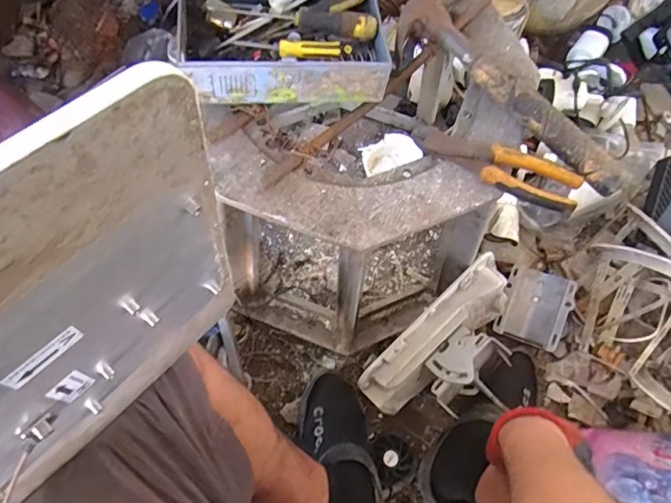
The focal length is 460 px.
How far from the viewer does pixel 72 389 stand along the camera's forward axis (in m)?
0.280

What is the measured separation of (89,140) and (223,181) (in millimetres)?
317

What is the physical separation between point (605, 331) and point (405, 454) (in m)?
0.387

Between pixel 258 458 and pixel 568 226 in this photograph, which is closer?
pixel 258 458

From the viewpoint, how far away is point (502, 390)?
72.5cm

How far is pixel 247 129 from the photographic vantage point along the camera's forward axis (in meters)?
0.491

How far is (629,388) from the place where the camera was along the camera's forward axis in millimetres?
770

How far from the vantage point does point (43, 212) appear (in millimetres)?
160

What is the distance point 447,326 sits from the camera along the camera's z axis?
64.3cm

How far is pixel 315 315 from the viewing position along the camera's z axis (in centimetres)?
76.4

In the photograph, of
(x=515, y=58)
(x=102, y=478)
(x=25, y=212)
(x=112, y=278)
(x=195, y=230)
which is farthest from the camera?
(x=515, y=58)

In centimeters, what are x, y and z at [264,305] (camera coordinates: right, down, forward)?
(-11.8, 9.0, 75.9)

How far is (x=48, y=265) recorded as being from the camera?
18.3 centimetres

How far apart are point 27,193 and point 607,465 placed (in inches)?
30.42

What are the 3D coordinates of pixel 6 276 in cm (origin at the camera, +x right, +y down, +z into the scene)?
(-12.1, 0.9, 16.8)

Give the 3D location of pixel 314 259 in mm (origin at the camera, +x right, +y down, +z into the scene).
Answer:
(-38, 15, 832)

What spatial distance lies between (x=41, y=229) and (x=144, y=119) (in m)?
0.054

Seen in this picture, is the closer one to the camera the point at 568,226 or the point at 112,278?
the point at 112,278

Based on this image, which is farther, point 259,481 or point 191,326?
point 259,481

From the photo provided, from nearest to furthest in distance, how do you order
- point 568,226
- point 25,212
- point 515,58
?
point 25,212 < point 515,58 < point 568,226

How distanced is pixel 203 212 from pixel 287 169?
0.222m

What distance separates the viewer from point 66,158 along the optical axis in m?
0.152

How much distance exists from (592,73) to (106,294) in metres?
0.929
